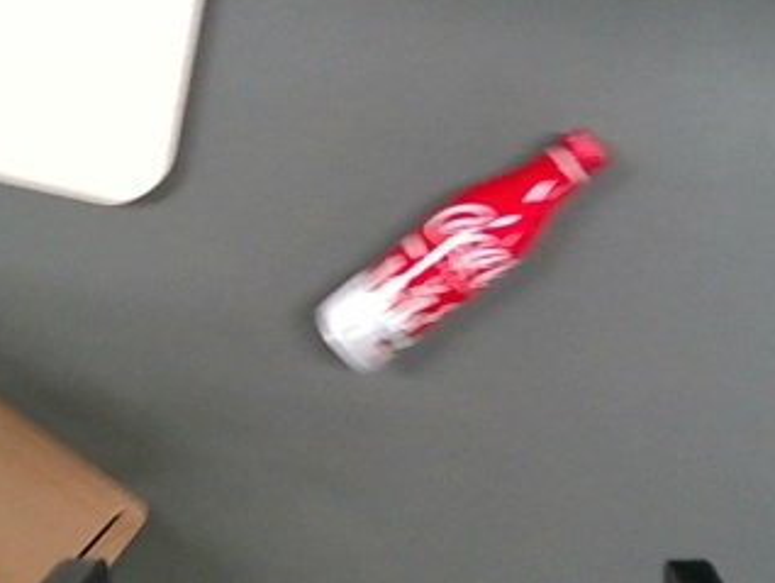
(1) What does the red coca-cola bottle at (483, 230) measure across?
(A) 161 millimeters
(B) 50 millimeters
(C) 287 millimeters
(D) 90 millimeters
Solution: B
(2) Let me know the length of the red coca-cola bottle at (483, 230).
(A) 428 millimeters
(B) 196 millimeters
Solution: B
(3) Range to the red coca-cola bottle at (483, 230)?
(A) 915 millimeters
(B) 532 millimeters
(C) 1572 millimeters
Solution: B
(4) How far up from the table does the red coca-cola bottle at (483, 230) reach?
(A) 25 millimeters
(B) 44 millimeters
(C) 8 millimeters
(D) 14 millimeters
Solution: B
